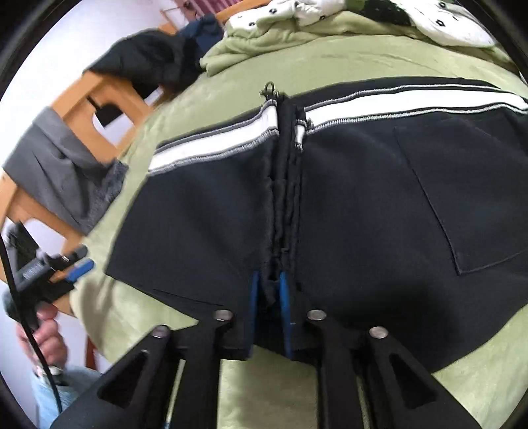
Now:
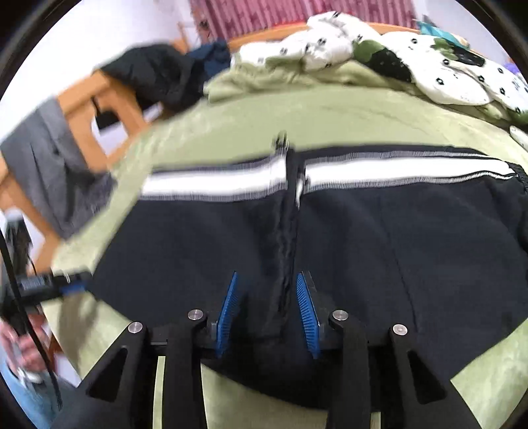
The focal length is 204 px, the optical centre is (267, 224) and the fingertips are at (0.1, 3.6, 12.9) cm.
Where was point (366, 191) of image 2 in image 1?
[378, 124]
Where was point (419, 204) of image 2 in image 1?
[439, 134]
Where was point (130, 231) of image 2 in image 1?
[142, 206]
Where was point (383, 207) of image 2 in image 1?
[398, 138]
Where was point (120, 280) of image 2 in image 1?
[134, 256]
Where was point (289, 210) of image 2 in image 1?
[284, 155]
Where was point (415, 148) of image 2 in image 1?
[425, 81]
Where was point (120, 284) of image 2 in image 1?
[134, 260]
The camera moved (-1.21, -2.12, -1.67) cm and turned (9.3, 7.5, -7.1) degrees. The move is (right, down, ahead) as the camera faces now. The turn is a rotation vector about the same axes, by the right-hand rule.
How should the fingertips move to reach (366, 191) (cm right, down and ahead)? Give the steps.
Match in image 1: (378, 124)
Lens distortion: too large to triangulate
Estimated depth ≈ 19.8 cm
Right of the camera ≈ 10.6 cm
Down from the camera ≈ -3.5 cm
From the fingertips = (right, down, depth) - fingertips = (10.6, -3.5, 19.8) - (0.1, 3.6, 12.9) = (10.5, -7.1, 6.9) cm
Between the fingers? no
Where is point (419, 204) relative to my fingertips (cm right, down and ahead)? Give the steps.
Match in image 1: (439, 134)
Lens distortion: too large to triangulate
Estimated depth ≈ 16.8 cm
Right of the camera ≈ 15.8 cm
Down from the camera ≈ -2.1 cm
From the fingertips = (right, down, depth) - fingertips = (15.8, -2.1, 16.8) - (0.1, 3.6, 12.9) = (15.7, -5.7, 3.9) cm
Between the fingers? no
